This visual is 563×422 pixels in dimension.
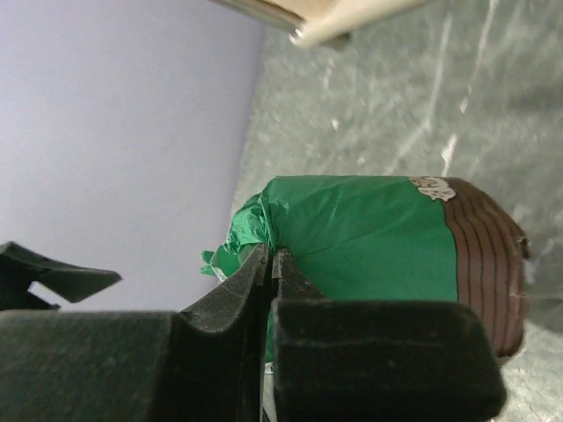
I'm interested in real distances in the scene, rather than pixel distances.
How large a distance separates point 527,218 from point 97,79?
0.674m

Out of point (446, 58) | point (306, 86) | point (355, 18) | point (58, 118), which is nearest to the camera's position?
point (446, 58)

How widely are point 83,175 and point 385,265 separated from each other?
656mm

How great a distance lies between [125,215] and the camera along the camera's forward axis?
2.259 ft

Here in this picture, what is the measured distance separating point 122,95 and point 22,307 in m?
0.415

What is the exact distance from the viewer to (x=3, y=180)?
58.2 cm

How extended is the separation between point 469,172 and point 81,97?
635 mm

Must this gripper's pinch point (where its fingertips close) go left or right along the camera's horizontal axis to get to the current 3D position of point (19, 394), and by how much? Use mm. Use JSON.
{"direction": "left", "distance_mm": 19}

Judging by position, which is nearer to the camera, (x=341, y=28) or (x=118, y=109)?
(x=341, y=28)

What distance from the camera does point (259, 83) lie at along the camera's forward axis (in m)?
0.690

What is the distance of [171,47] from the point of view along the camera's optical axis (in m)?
0.651

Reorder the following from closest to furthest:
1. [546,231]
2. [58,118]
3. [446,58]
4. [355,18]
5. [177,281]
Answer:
[546,231] < [446,58] < [355,18] < [58,118] < [177,281]

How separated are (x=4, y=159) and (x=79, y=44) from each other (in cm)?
23.3

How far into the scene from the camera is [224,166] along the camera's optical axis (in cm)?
74.6

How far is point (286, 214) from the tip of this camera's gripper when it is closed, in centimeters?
1.5

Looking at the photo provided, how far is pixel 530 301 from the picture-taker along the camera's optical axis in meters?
0.219

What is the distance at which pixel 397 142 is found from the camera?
33.9 cm

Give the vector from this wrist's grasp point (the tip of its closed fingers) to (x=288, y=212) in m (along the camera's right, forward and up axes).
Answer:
(0.003, 0.005, 0.015)

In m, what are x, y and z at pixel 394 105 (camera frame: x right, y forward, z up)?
(0.107, 0.348, 0.104)

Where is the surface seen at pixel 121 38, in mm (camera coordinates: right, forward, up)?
(-298, 613, 305)

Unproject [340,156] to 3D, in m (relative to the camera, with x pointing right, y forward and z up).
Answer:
(0.064, 0.420, 0.063)

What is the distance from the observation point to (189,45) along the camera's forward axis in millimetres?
662

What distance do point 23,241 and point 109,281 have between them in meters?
0.355

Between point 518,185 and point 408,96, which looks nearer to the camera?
point 518,185

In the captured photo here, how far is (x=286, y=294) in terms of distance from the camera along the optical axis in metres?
0.087

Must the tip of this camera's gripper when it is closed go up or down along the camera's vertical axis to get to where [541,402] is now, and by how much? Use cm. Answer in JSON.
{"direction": "down", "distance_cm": 10.1}

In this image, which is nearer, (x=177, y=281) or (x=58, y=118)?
(x=58, y=118)
